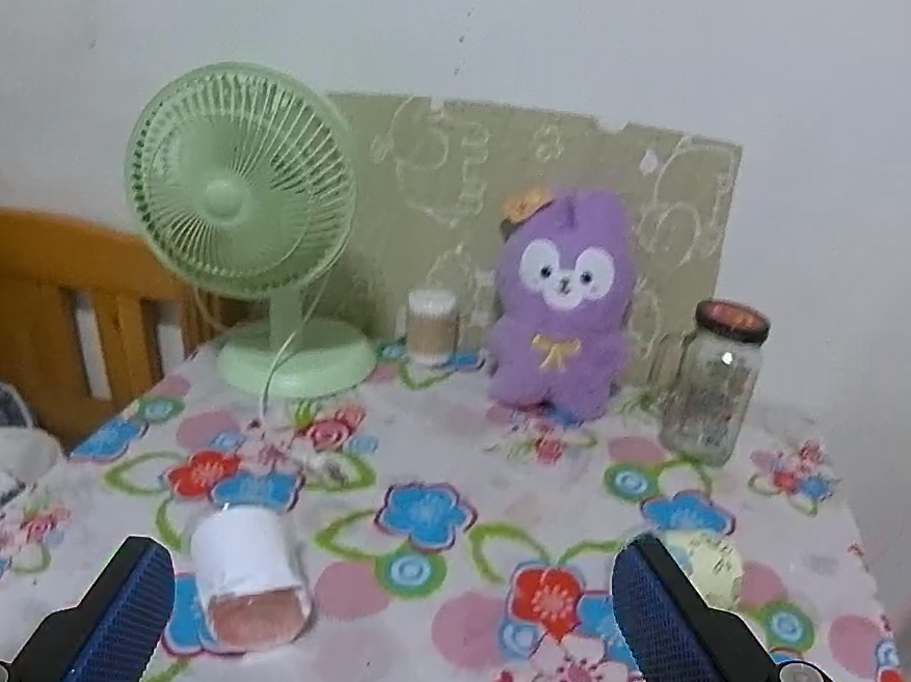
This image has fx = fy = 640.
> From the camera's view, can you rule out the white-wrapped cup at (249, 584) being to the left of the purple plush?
no
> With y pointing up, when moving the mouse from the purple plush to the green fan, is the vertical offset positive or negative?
positive
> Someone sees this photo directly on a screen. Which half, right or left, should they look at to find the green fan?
left
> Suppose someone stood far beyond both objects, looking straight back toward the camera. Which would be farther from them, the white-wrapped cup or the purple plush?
the white-wrapped cup
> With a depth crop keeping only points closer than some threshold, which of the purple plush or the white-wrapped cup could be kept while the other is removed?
the white-wrapped cup
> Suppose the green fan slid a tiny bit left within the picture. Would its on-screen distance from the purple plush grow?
yes
